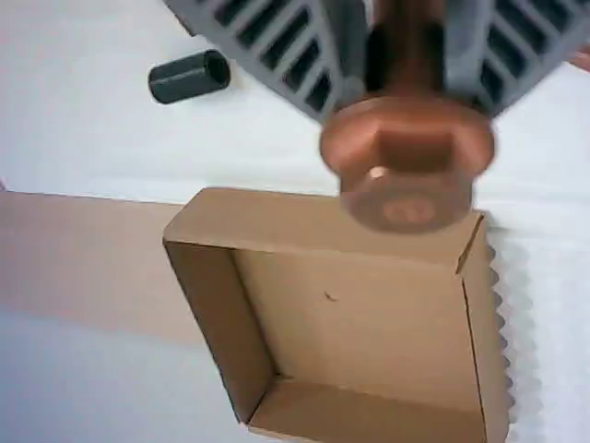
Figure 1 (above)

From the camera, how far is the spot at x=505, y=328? 40.4 cm
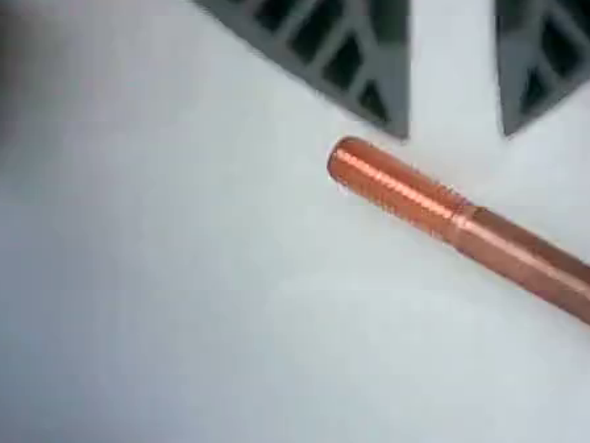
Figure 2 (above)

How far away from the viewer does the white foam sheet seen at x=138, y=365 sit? 21.5 cm
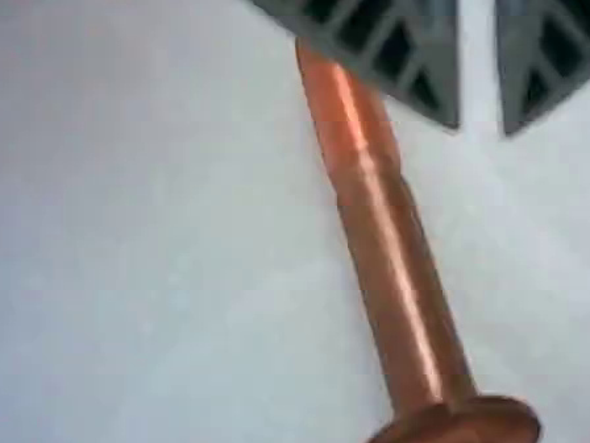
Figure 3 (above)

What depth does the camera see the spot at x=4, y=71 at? 16.0 cm
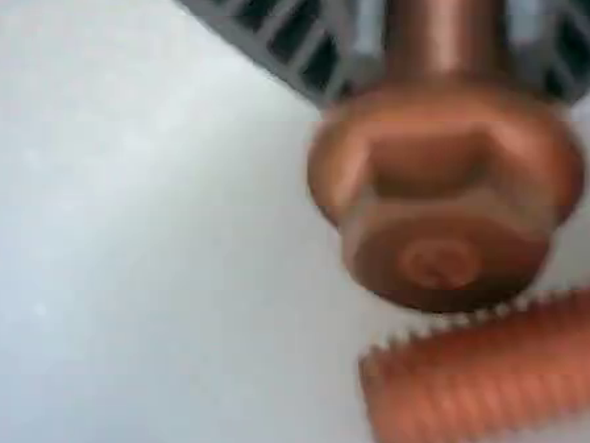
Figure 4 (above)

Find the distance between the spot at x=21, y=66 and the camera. 11.0 cm
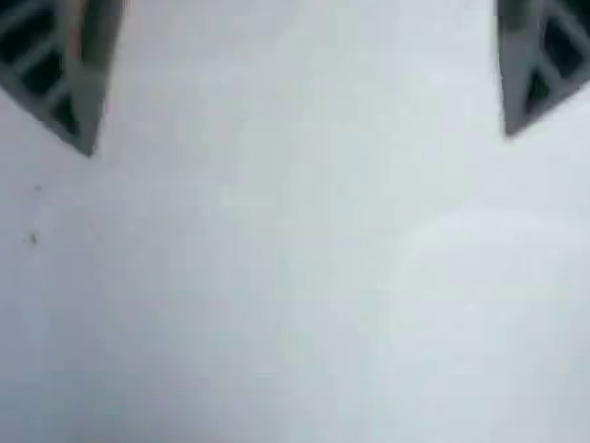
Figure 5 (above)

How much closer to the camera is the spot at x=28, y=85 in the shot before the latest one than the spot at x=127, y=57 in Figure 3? 4.7 cm
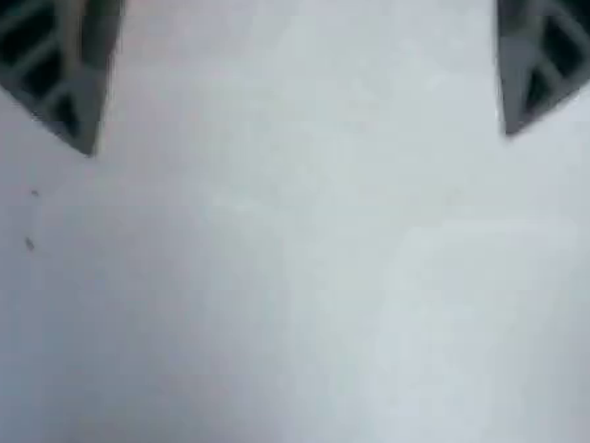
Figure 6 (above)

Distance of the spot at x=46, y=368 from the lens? 17.6 cm
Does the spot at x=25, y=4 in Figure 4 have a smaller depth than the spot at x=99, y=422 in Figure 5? yes
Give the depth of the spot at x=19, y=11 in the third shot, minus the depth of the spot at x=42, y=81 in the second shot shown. -6.8 cm
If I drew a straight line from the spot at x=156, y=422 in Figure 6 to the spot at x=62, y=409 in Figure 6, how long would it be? 2.8 cm
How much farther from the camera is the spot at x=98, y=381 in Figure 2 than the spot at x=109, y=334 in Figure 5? 3.0 cm
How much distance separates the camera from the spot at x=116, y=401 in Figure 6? 17.8 cm
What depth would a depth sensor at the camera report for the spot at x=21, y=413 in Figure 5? 17.5 cm
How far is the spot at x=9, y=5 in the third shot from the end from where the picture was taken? 10.6 cm
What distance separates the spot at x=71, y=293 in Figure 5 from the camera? 18.1 cm
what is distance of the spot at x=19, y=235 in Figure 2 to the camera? 21.4 cm
